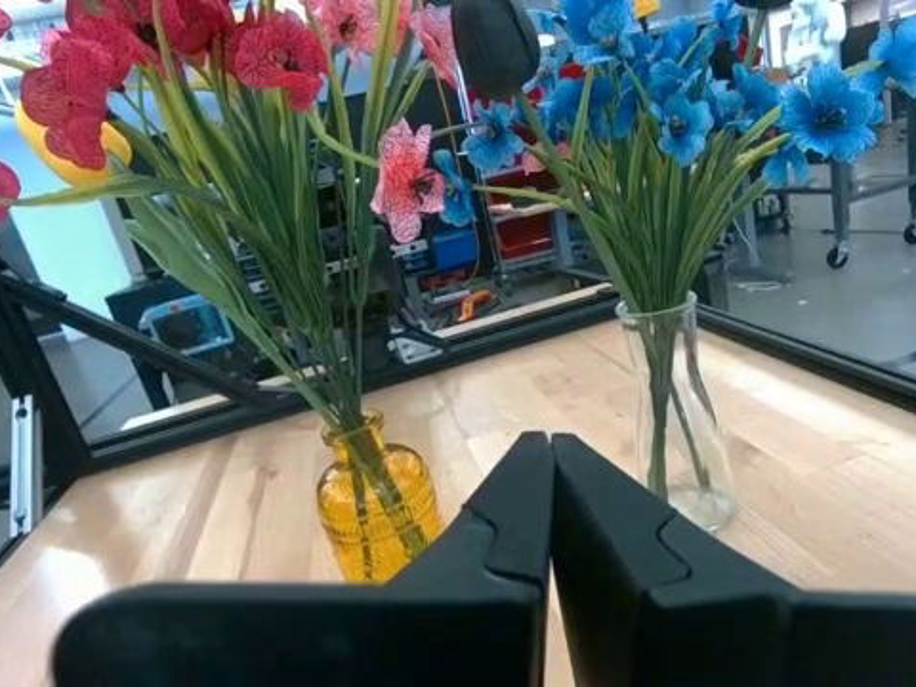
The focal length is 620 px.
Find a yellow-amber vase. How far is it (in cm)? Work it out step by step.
Pixel: (382, 523)
Edge pixels: (321, 517), (429, 478)
Size in the image = sqrt((429 - 321)^2 + (517 - 478)^2) = 115 px
True size ≈ 5.9 cm
Depth = focal length * true size / size in the image = 620 * 5.9 / 115 = 31.8 cm
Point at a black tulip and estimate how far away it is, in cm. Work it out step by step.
Pixel: (493, 41)
Edge pixels: (457, 49), (539, 49)
Size in the image = 539 - 457 = 82 px
True size ≈ 3.3 cm
Depth = focal length * true size / size in the image = 620 * 3.3 / 82 = 25.0 cm
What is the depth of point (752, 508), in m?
0.387
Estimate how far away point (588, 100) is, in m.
0.302
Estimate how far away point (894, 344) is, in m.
2.494
